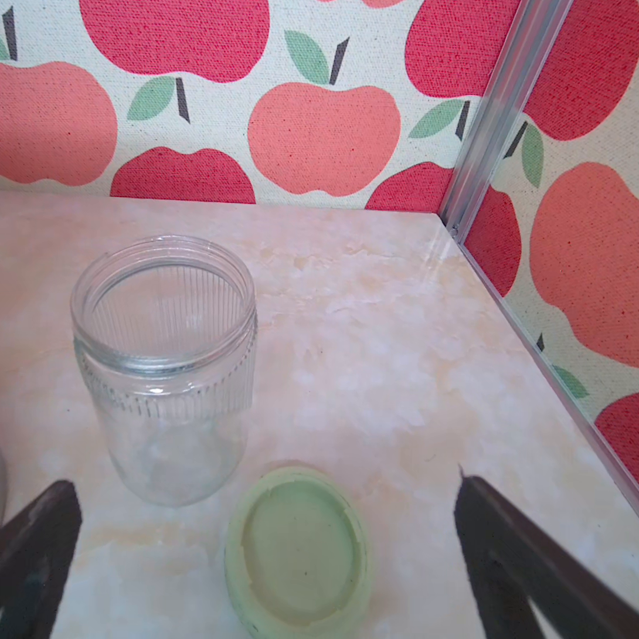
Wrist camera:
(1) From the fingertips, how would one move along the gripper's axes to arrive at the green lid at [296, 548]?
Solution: 1.8 cm to the right, 13.3 cm down, 7.0 cm forward
